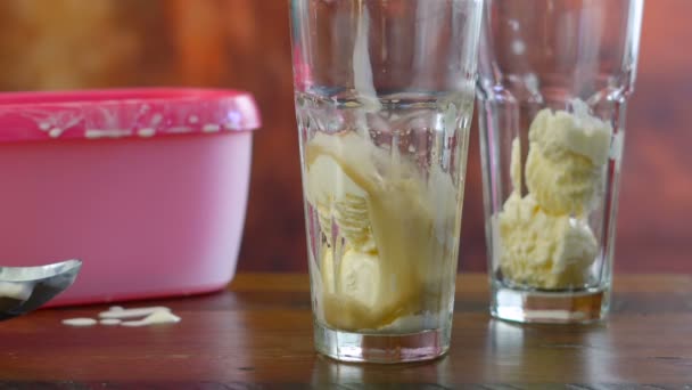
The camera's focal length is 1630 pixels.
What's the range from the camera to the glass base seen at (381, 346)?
roughly 0.715 metres

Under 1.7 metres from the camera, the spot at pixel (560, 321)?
yes

